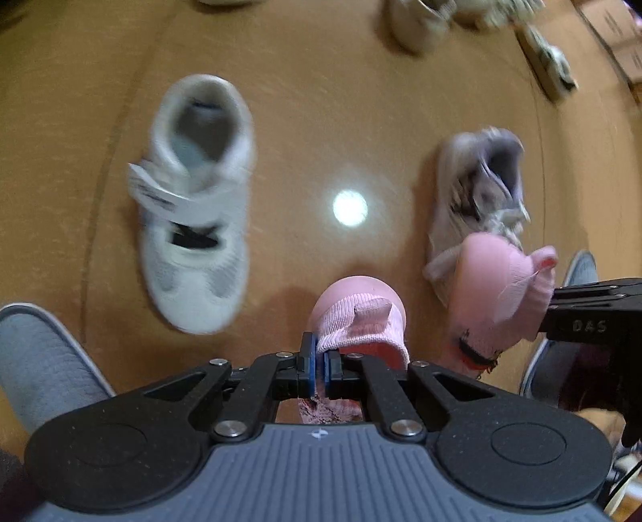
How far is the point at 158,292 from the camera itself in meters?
0.153

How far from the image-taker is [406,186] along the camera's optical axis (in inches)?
9.58

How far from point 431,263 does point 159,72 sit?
273 millimetres

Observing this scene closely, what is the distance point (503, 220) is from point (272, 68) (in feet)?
0.711

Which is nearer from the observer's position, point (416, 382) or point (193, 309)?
point (416, 382)

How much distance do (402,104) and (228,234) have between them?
20.1 cm

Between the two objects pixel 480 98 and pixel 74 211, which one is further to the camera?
pixel 480 98

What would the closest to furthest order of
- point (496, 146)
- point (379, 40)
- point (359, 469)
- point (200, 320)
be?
point (359, 469)
point (200, 320)
point (496, 146)
point (379, 40)

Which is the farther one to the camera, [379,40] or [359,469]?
[379,40]

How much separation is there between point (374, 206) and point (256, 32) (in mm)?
186

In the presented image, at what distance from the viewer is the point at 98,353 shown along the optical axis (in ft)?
0.568

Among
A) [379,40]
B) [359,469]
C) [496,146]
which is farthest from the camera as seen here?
[379,40]

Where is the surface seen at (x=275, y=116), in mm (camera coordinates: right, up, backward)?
(-32, 114, -207)

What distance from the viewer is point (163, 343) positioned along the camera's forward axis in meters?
0.189

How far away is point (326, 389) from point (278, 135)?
181 millimetres

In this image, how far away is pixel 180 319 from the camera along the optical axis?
16.0cm

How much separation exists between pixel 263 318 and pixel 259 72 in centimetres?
19.2

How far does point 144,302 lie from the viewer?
0.185 m

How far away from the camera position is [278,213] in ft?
0.693

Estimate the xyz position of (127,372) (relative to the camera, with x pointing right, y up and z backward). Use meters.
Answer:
(-0.141, -0.079, -0.180)

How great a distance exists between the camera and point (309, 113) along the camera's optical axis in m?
0.215

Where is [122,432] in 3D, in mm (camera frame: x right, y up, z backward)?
(-44, -37, -49)

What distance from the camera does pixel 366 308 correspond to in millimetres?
136
